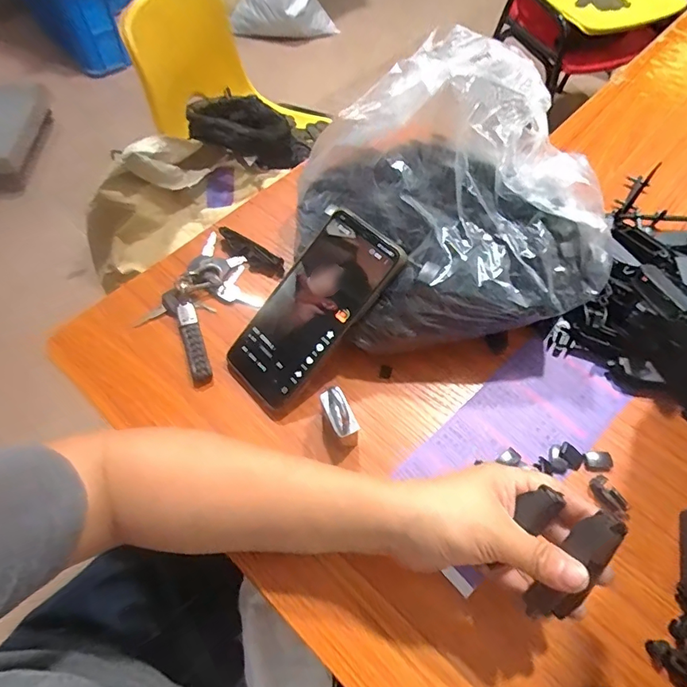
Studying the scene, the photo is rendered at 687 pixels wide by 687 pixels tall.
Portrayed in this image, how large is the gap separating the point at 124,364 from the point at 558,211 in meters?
0.39

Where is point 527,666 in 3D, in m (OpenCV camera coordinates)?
(0.118, 0.207, 0.296)

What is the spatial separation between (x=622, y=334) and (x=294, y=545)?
32.7 cm

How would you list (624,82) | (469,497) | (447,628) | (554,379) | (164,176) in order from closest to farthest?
(469,497) → (447,628) → (554,379) → (624,82) → (164,176)

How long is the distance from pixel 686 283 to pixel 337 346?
299 mm

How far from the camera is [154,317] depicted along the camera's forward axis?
43.7 cm

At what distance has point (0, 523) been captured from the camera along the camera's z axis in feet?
0.77

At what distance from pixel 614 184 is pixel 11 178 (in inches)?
67.70

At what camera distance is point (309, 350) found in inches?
14.75

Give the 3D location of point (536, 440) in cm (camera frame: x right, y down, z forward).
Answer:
(15.7, 7.9, 37.4)

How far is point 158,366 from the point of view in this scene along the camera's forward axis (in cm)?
41.8

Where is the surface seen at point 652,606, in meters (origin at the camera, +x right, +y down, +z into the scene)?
(0.211, 0.179, 0.314)

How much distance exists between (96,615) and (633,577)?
1.478 feet

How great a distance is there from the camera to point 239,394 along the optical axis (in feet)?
1.30

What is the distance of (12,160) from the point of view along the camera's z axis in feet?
4.74

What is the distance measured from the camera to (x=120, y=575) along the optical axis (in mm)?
449

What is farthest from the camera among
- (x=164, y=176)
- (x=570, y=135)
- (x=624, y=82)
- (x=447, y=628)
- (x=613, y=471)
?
(x=164, y=176)

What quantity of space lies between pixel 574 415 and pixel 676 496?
89 millimetres

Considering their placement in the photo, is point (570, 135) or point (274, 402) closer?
point (274, 402)

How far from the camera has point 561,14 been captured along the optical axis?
115.2 cm

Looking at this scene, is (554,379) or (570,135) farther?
(570,135)

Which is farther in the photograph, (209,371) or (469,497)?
(209,371)

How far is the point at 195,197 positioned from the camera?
88.4cm
